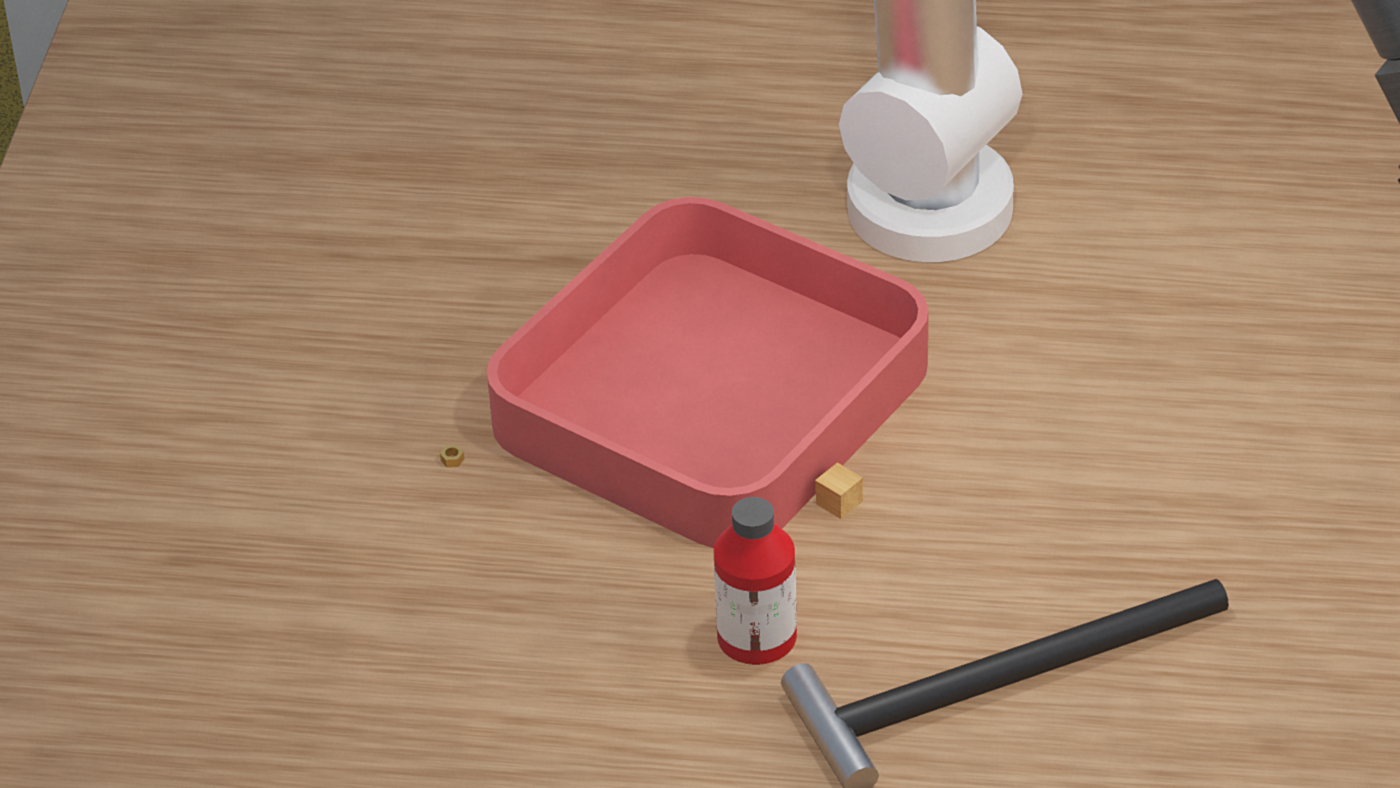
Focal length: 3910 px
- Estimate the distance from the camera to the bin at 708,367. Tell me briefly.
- It's about 10.1 feet away.
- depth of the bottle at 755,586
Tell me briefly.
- Estimated at 9.2 feet.
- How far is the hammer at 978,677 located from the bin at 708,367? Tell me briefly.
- I'd say 1.3 feet.
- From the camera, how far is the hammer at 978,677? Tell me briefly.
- Approximately 9.2 feet.
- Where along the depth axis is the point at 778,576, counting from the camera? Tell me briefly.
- It's roughly 9.2 feet from the lens.
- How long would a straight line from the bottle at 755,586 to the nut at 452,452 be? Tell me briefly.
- Around 1.1 feet.
